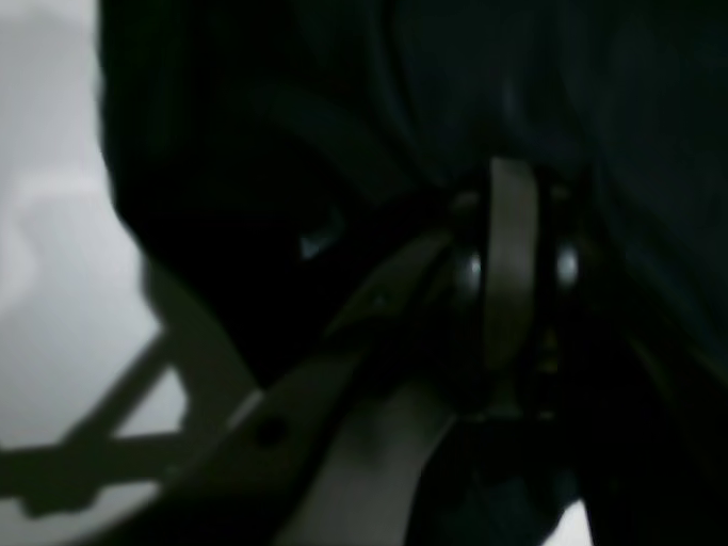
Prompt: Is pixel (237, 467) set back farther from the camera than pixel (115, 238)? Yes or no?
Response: No

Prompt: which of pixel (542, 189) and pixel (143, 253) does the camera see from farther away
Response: Pixel (143, 253)

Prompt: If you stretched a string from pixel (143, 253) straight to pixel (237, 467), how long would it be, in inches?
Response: 6 inches

